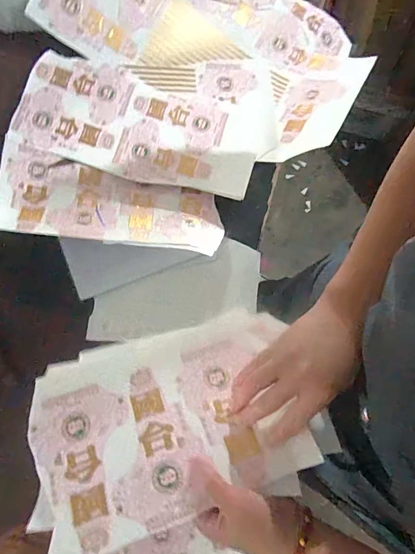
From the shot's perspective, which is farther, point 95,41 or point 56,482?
point 95,41

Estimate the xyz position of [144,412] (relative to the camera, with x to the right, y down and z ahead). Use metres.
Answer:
(-0.067, 0.142, 0.399)

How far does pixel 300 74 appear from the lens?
2.176 ft

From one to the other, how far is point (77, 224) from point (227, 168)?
239 millimetres

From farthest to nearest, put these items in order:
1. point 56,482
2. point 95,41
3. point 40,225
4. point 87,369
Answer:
point 95,41 > point 40,225 > point 87,369 > point 56,482

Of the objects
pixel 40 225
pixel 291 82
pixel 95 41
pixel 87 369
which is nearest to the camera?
pixel 87 369

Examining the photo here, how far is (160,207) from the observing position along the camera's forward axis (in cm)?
57.1

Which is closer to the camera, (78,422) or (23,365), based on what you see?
(78,422)

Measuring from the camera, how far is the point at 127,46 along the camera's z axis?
1.916ft

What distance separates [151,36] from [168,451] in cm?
59.5

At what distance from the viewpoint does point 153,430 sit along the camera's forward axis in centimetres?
39.0

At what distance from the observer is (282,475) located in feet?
1.210

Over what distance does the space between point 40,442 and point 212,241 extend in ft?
1.079

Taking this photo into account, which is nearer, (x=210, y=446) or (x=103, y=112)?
(x=210, y=446)

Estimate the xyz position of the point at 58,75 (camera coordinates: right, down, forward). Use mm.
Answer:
(-227, -307, 571)

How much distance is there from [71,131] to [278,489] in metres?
0.532

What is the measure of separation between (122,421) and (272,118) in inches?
20.18

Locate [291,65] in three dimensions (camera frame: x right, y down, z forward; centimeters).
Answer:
(14.7, -37.3, 66.9)

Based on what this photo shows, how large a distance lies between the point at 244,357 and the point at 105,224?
270 millimetres

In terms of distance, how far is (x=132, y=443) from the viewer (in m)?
0.382

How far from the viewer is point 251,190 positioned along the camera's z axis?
0.601 meters

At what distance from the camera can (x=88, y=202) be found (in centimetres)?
55.2

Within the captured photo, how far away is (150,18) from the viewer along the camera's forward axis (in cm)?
59.0
